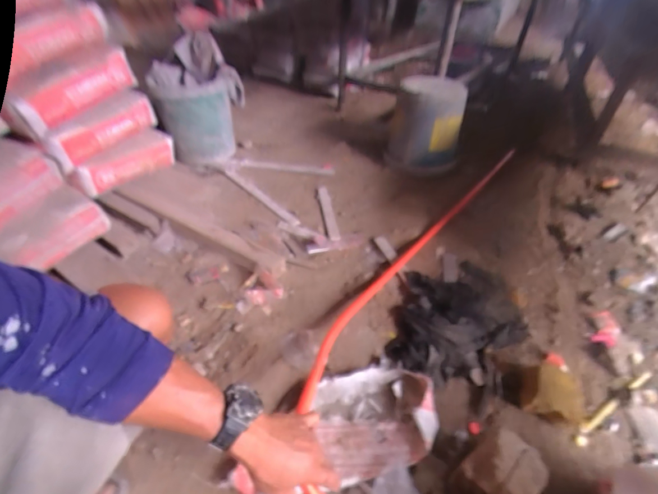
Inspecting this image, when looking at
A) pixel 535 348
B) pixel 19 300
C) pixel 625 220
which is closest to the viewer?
pixel 19 300

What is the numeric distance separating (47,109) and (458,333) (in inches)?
48.01

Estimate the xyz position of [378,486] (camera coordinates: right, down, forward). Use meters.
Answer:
(0.085, 0.416, 0.560)

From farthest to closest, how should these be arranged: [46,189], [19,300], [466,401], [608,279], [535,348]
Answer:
[608,279] > [46,189] > [535,348] > [466,401] > [19,300]

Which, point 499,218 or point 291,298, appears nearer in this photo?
point 291,298

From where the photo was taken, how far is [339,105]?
7.358ft

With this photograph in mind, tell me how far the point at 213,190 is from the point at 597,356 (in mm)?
1383

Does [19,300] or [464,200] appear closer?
[19,300]

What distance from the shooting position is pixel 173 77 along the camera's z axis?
134.3cm

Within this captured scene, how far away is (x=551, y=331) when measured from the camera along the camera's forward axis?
0.84 m

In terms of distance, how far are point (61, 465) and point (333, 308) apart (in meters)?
0.62

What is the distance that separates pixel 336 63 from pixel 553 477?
2.16 meters

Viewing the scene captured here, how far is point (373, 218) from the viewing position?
1250mm

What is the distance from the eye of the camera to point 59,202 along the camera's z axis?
0.91 meters

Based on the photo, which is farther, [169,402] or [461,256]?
[461,256]

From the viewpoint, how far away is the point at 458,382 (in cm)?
72.8

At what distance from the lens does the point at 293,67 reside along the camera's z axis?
94.54 inches

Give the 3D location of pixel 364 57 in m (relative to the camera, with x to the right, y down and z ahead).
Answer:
(0.236, -1.254, 2.133)

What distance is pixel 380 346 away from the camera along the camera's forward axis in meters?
0.81

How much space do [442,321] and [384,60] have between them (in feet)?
6.92

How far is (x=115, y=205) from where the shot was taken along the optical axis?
3.852 feet

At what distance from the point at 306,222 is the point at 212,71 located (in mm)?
701

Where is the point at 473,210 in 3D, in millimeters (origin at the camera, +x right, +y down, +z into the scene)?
(563, -141, 1255)
